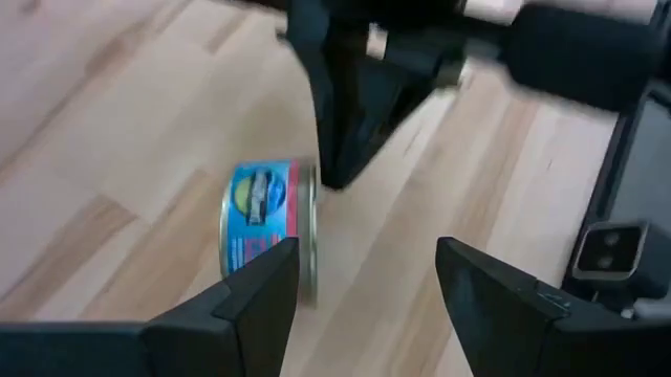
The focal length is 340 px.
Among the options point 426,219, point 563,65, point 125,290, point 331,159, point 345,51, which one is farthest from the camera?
point 426,219

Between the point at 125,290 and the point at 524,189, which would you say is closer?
the point at 125,290

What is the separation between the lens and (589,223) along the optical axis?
27.6 centimetres

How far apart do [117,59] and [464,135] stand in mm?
275

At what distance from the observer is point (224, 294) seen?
0.219ft

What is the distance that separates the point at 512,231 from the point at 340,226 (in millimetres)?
136

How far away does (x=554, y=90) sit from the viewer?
0.328ft

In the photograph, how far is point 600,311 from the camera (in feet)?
0.199

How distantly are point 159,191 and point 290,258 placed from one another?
0.176 meters

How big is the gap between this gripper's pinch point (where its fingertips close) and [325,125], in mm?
78

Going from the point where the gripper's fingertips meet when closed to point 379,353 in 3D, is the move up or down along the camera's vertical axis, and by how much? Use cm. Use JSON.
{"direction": "down", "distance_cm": 8.9}

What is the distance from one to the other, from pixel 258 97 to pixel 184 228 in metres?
0.110

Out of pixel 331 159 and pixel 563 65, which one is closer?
pixel 563 65

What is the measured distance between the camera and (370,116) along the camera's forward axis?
0.152 metres

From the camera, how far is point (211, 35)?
0.873 ft

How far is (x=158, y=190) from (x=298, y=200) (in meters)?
0.125

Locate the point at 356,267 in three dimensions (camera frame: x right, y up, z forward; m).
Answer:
(0.013, -0.053, 0.238)

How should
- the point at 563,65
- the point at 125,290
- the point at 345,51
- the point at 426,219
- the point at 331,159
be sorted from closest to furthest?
1. the point at 563,65
2. the point at 345,51
3. the point at 331,159
4. the point at 125,290
5. the point at 426,219

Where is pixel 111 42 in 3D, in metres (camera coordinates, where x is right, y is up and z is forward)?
(-0.170, 0.112, 0.251)

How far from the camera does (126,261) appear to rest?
215mm

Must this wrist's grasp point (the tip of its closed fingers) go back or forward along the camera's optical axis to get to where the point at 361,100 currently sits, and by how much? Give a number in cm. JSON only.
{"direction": "forward", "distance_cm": 4.1}

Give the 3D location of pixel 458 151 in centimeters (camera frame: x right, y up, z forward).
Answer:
(9.8, 3.3, 27.5)

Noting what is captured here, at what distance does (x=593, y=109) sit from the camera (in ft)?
0.320

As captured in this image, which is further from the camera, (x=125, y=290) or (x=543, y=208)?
(x=543, y=208)

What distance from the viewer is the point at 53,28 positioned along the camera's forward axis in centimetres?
24.6

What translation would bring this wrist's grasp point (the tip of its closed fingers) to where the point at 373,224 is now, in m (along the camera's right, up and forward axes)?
(0.016, -0.005, 0.138)

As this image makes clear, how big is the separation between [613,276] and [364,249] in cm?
16.4
